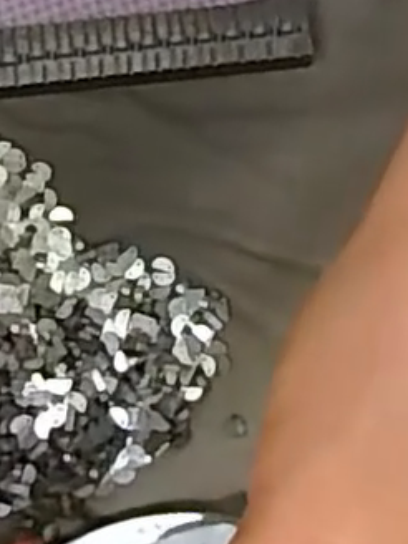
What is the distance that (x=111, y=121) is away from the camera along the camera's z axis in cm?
28.9

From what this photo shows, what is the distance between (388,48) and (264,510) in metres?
0.17

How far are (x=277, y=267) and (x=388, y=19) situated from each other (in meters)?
0.08

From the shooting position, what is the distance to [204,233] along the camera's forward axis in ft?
0.93

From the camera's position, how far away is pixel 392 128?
0.28 metres

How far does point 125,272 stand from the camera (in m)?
0.28

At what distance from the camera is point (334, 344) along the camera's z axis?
0.491 ft

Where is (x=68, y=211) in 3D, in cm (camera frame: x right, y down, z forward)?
(-3.8, -1.7, 28.4)

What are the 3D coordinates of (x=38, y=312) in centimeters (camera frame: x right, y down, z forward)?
(-4.5, 1.1, 27.8)

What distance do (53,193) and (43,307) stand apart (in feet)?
0.11

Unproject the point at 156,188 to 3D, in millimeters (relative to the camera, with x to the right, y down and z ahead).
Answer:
(-13, -24, 285)

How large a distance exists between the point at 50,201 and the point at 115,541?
0.311 feet

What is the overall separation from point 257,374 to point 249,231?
0.131 feet

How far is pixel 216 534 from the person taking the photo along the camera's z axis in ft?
0.79

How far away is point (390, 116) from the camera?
0.28 m

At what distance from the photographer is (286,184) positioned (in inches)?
11.10

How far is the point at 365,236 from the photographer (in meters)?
0.15

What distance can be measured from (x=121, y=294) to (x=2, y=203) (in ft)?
0.14
